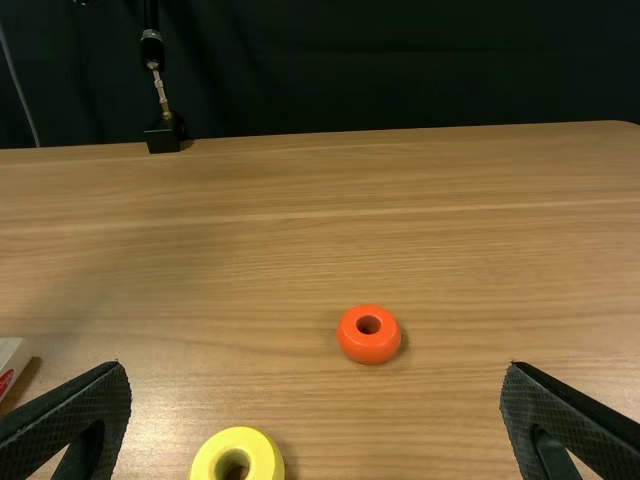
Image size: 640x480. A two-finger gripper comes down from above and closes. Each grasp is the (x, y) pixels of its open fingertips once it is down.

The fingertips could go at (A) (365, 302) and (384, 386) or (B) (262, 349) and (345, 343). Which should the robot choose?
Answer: A

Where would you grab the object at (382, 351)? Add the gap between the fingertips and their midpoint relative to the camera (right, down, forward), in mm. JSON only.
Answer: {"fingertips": [[323, 337], [414, 344]], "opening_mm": 64, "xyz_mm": [38, 70, 274]}

